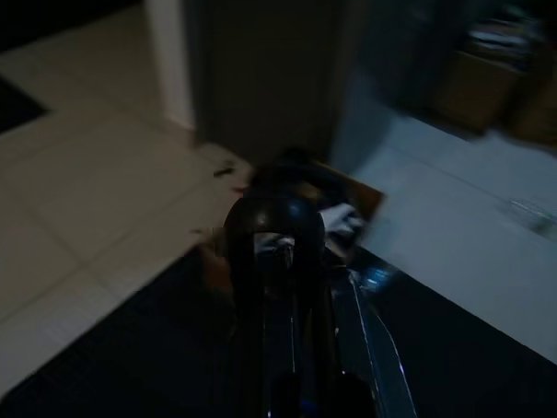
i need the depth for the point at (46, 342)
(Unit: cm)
around 79.8 centimetres
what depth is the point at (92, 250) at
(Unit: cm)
around 94.8 centimetres
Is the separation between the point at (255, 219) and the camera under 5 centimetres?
no
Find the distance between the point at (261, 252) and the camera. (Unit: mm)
around 91 millimetres
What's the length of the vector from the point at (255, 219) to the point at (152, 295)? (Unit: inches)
around 33.7 inches
